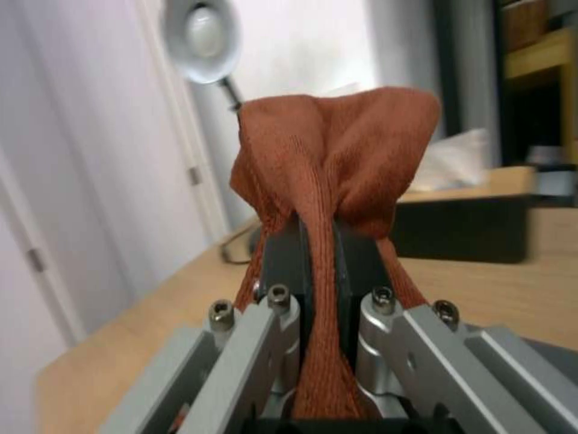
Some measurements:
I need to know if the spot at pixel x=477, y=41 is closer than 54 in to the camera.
yep
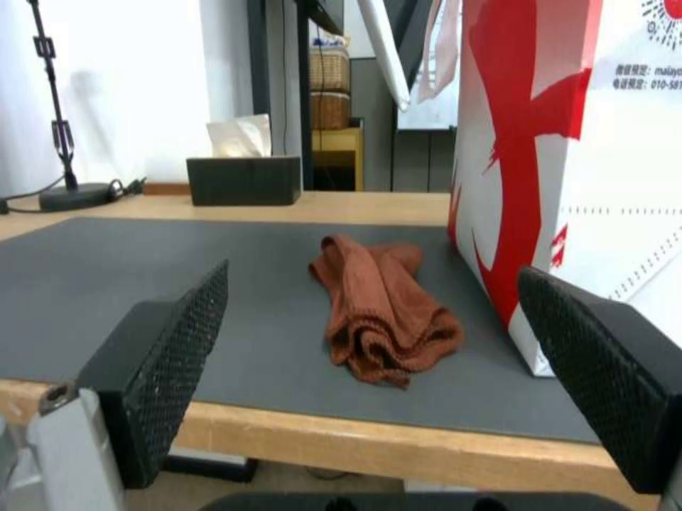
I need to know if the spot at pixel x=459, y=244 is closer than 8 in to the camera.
nope
